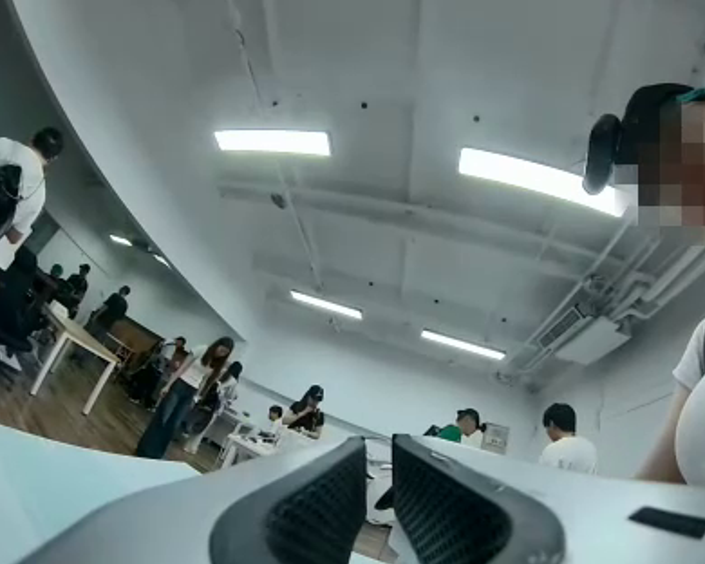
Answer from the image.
Could you estimate how far point [485, 409] is from the camera?
a) 2.40 m
b) 4.31 m
Answer: b
dist point [349, 190] to point [268, 347]?
a) 1.83 m
b) 6.72 m
c) 3.51 m
Answer: c
Is point [282, 109] more remote from the camera than point [246, 328]?
a) Yes
b) No
Answer: b
Checking: how far is point [349, 190] from my camera right now?
a) 3.30 m
b) 6.11 m
c) 1.78 m
d) 0.96 m
Answer: a
I'm trying to figure out how much farther back point [268, 347] is than point [194, 150]. Any idea?
a) 1.07 m
b) 2.08 m
Answer: b
How far do you reckon point [485, 409] is from point [478, 187]?
a) 1.81 m
b) 3.89 m
c) 0.84 m
d) 8.38 m
Answer: b
